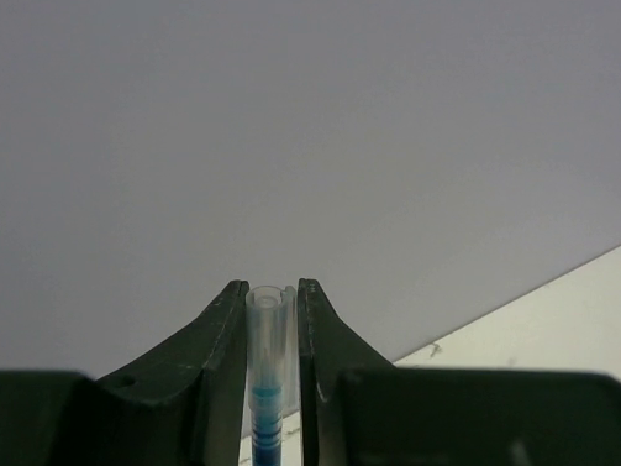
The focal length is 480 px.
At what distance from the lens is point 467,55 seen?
0.996 feet

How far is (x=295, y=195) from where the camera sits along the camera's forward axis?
0.944 ft

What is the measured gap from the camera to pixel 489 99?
336 mm

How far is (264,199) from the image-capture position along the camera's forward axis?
27.6cm

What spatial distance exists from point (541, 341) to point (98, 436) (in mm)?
505

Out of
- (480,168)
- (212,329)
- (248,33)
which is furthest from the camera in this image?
(480,168)

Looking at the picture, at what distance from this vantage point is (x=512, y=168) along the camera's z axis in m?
0.394

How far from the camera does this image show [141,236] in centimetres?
24.6

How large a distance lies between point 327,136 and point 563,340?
0.347 meters

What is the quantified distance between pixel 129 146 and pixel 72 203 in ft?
0.122

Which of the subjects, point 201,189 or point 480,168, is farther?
point 480,168

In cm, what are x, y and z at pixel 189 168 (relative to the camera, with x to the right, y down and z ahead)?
(-6.1, -3.2, 24.1)

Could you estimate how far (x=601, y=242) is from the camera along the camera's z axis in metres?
0.568

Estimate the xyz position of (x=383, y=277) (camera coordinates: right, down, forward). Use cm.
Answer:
(5.6, 3.4, 37.6)

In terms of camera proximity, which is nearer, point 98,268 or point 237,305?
point 237,305

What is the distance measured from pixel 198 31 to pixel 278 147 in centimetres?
7.5

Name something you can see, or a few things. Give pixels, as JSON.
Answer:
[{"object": "thin clear-and-blue pen", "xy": [266, 409]}]

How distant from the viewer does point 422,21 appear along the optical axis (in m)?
0.273
